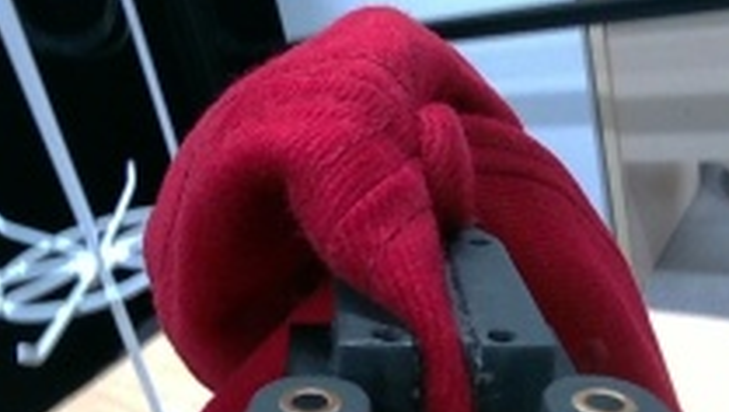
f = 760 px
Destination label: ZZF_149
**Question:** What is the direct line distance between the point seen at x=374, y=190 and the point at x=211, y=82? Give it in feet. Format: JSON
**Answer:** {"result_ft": 5.1}

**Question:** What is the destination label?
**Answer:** The destination label is ZZF_149.

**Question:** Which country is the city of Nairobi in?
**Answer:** Kenya

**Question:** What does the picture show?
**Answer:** A dark gripper is holding a bunched-up piece of red knitted fabric above a light surface, with a white wire stand on the left.

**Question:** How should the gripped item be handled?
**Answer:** Hold it firmly but gently, and avoid snagging or over-stretching it.

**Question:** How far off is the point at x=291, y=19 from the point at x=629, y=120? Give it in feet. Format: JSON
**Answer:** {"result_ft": 2.6}

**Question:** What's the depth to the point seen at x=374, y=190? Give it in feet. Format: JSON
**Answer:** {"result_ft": 0.3}

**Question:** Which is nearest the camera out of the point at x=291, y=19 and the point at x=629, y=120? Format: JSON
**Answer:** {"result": "point at x=629, y=120"}

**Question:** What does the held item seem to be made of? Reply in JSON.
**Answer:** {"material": "knitted fabric"}

